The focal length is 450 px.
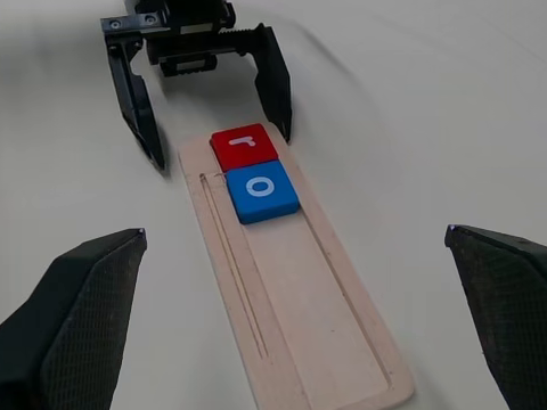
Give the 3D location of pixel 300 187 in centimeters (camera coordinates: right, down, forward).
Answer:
(1.4, -0.9, 23.5)

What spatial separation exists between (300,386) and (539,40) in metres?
0.322

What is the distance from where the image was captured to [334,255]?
0.695ft

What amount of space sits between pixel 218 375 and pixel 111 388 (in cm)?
10.7

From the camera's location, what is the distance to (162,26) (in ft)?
0.802

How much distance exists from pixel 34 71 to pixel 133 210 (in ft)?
0.493

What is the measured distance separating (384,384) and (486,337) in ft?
0.323

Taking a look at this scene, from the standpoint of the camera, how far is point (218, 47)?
27.0cm

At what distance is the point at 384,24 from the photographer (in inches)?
13.75

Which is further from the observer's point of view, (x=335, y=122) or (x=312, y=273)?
(x=335, y=122)

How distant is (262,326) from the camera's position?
189mm

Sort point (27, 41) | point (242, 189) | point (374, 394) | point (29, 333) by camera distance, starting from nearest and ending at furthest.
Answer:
point (29, 333), point (374, 394), point (242, 189), point (27, 41)

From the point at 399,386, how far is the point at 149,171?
6.37 inches

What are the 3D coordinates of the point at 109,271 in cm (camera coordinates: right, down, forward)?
(-2.9, 1.2, 7.8)

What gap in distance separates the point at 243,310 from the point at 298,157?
0.099m

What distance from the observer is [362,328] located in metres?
0.191

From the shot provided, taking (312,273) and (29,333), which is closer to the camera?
(29,333)

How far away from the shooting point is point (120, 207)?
0.749ft

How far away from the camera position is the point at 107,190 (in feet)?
0.772

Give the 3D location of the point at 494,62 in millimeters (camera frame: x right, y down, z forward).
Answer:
(157, -102, 324)

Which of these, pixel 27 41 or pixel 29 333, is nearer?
pixel 29 333

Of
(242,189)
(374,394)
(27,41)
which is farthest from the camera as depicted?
(27,41)

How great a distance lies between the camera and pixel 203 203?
226 mm
